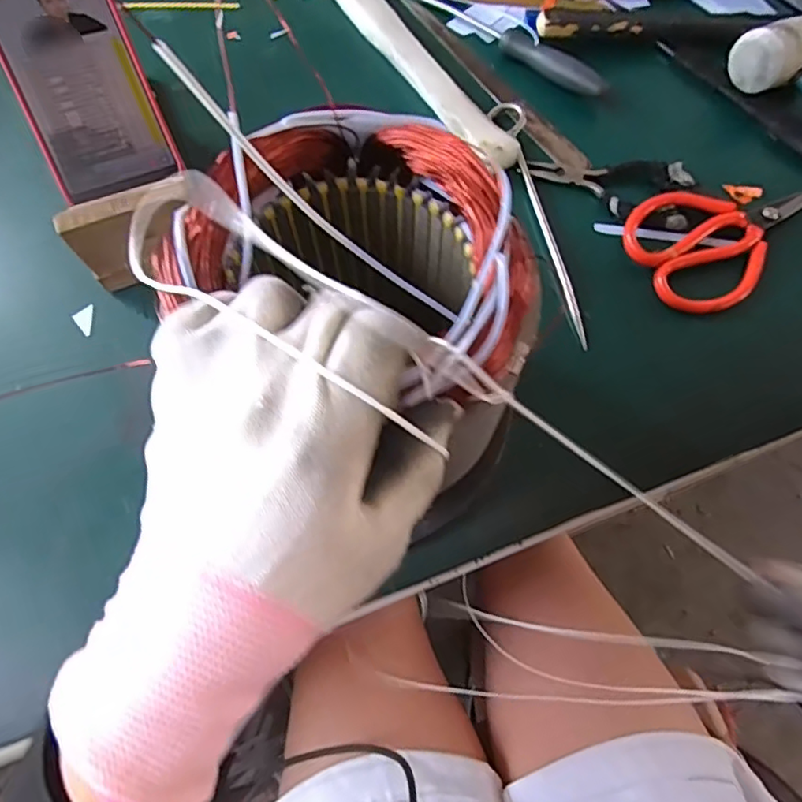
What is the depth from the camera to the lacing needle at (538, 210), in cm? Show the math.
Opposite edges: (492, 109), (588, 348)
Real size across the line of sight ≈ 19.3 cm
Size in the image = √((588 − 492)² + (348 − 109)²) = 258 px
Focal length ≈ 580 px
Distance from the camera = focal length × real size / size in the image = 580 × 19.3 / 258 = 43.4 cm
